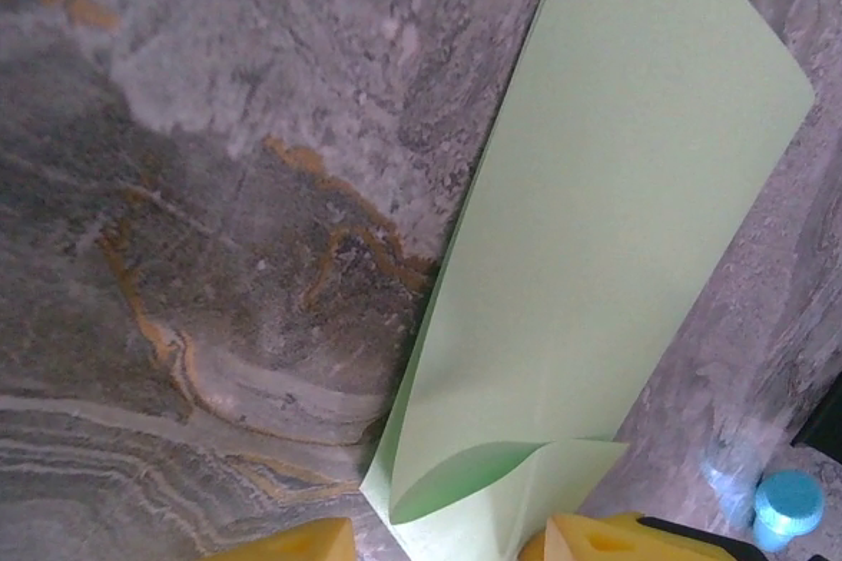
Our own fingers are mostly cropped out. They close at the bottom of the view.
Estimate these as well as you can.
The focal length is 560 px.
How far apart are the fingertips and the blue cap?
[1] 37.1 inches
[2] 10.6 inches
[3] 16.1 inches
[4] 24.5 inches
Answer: [3] 16.1 inches
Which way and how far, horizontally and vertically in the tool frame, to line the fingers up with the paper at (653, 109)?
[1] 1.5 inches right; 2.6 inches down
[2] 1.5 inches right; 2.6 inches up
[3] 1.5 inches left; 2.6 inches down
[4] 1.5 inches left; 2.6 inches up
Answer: [2] 1.5 inches right; 2.6 inches up
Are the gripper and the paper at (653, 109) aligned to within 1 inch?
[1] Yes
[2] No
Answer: [2] No
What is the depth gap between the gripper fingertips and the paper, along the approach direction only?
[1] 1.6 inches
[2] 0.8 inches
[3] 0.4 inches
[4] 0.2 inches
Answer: [1] 1.6 inches
